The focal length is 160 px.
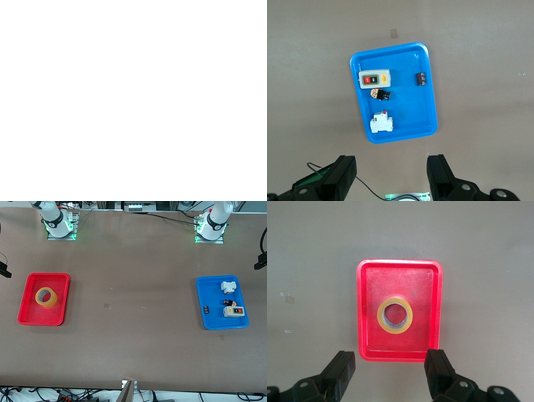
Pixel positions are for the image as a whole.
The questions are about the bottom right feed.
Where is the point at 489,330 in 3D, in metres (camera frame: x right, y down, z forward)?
(0.299, 0.095, 0.546)

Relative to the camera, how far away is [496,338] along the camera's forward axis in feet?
1.802

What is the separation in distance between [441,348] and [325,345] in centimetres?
40.7

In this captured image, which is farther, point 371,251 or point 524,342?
point 524,342

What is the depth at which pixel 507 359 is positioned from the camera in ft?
1.840

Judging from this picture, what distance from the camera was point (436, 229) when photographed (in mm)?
500

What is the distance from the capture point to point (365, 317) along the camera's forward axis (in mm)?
540

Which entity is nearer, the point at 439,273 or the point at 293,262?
the point at 439,273

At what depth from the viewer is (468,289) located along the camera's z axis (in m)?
0.526

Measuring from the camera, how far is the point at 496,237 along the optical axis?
1.639ft

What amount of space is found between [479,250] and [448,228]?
120 millimetres

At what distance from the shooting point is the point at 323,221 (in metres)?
0.503

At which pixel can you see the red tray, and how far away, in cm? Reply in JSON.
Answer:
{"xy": [436, 314], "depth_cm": 51.2}

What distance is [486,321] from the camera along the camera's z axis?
1.774ft

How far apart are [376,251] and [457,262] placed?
0.259 m

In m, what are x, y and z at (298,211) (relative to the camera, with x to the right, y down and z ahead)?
(-0.322, -0.282, 0.500)

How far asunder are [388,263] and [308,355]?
1.410 feet
